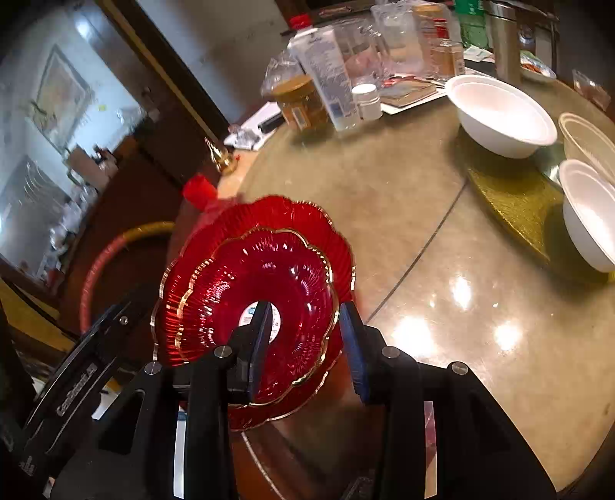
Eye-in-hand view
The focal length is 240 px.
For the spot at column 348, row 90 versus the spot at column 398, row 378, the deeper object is the spot at column 348, row 90.
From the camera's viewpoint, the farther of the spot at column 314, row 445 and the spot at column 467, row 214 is the spot at column 467, row 214.
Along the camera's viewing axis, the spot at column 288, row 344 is 7.0 inches out.
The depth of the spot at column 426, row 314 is 7.1 inches.
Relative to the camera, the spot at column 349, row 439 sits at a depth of 5.9 inches.
